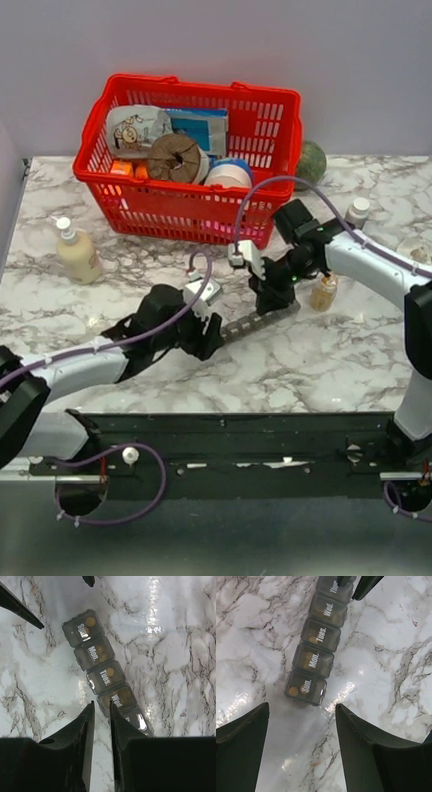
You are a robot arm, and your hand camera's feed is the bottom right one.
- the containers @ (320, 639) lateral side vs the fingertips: Right.
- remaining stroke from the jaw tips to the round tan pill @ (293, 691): 0.9 inches.
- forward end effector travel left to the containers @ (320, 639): 2.8 inches.
